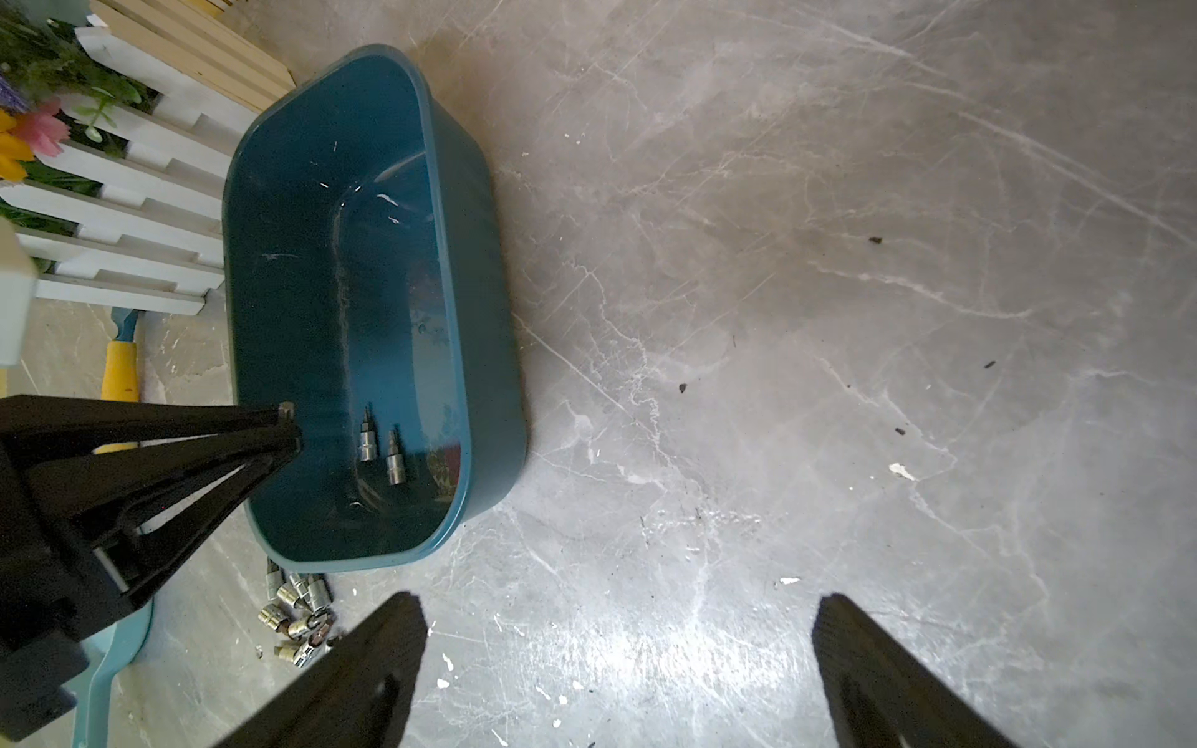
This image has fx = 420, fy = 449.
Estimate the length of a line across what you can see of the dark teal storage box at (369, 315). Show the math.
Physical size: about 24.7 cm
Opposite edges: (341, 60), (397, 564)
Size in the image = sqrt((397 - 341)^2 + (564 - 60)^2) = 507 px
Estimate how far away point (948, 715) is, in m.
0.061
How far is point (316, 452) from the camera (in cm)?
27.6
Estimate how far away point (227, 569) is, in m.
0.352
